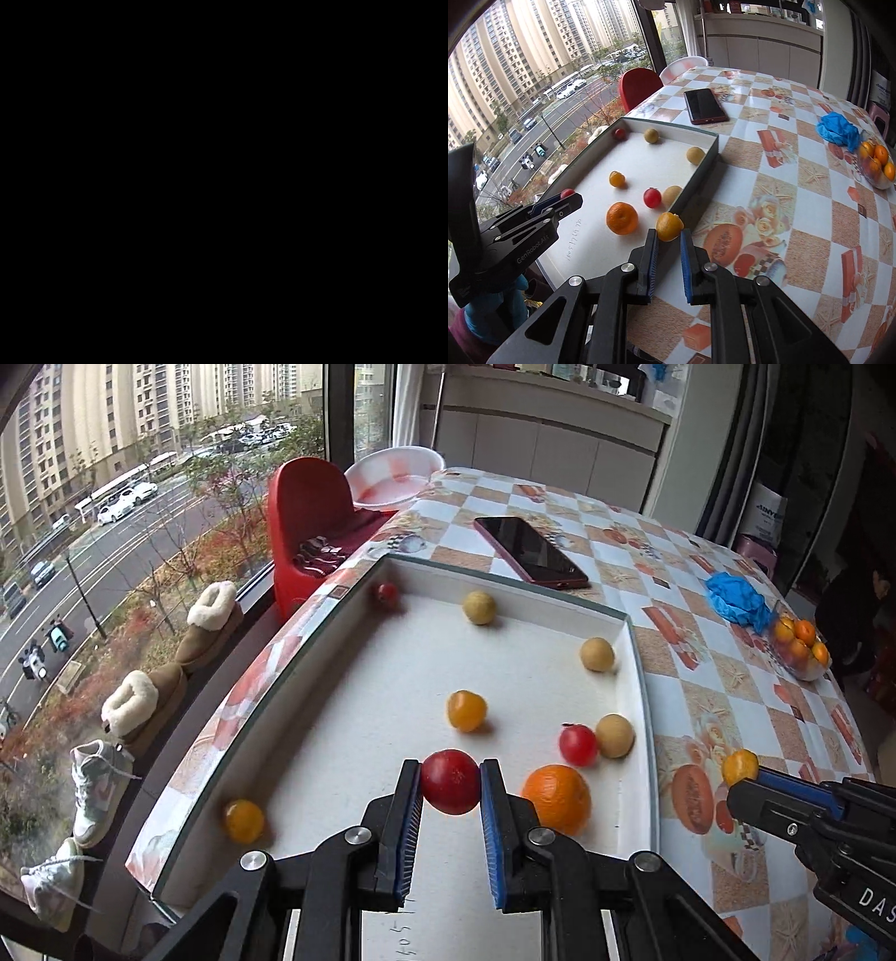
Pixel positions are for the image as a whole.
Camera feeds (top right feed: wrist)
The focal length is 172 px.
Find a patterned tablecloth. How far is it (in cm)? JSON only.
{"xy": [798, 174], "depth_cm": 20.2}
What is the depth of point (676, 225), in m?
0.118
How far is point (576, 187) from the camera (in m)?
0.276
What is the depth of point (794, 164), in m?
0.213
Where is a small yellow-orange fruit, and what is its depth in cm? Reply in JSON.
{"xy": [669, 226], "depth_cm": 11.7}
